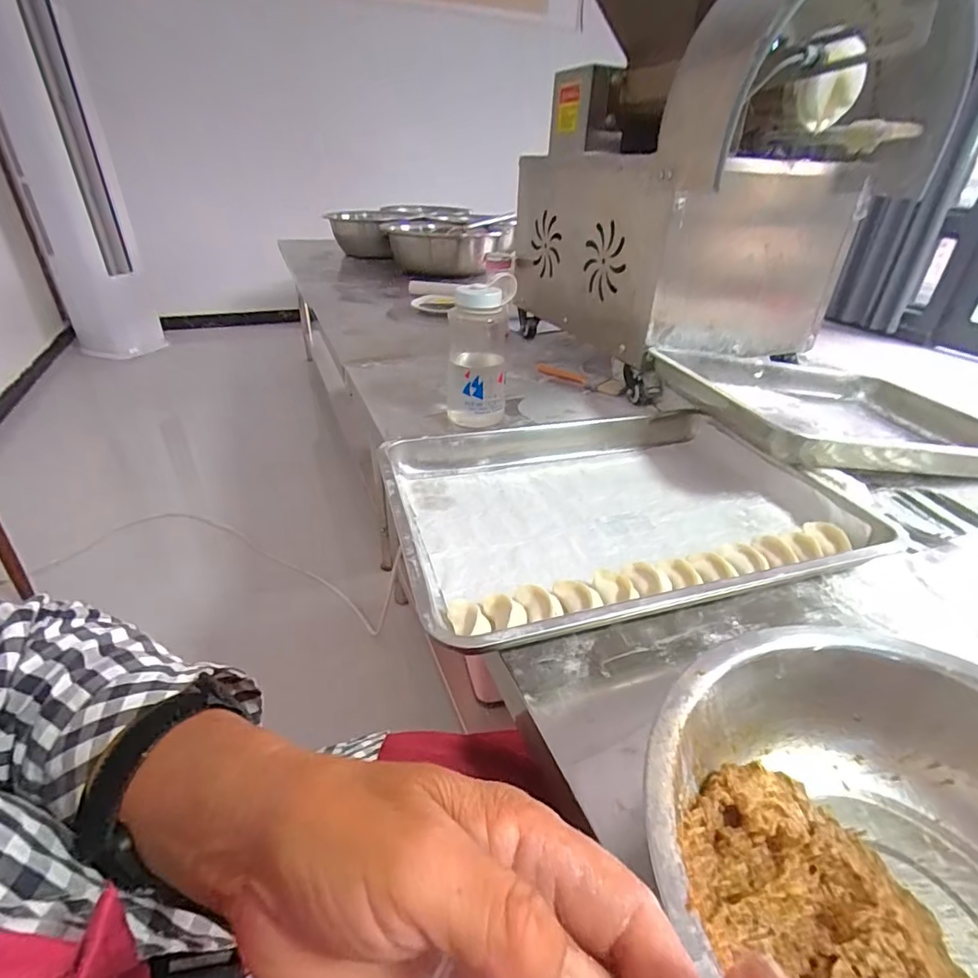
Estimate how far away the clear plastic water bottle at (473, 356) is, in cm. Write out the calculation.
Edges: (478, 284), (475, 428)
Real span ≈ 22.2 cm
Span in pixels = √((478 - 475)² + (428 - 284)²) = 144 px
Focal length ≈ 510 px
Depth = focal length × real span / span in pixels = 510 × 22.2 / 144 = 78.6 cm
